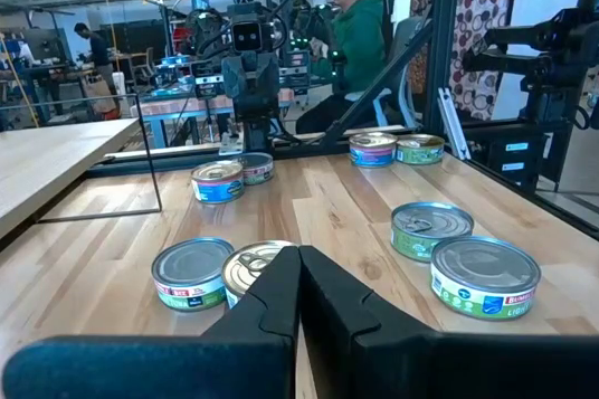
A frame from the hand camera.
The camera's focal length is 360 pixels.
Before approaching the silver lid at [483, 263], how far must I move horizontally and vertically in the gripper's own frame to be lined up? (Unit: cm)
right 18.2, down 10.7
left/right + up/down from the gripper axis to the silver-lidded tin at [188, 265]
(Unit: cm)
left 9.2, down 13.2
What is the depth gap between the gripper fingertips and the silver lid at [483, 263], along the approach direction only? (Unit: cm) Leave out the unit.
18.9
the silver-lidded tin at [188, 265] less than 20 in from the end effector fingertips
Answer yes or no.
yes
